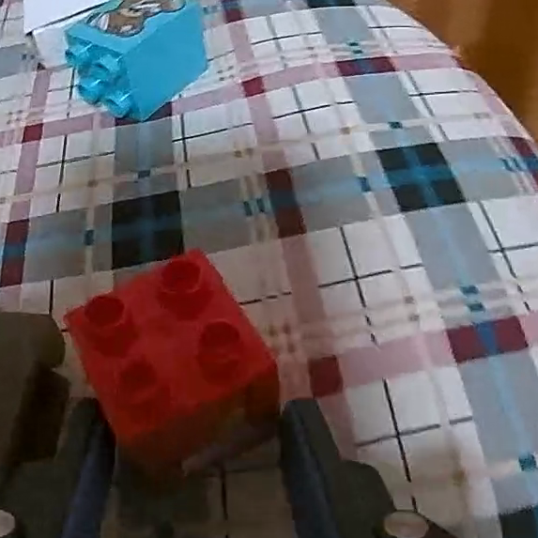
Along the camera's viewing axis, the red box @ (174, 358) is 4 inches out.
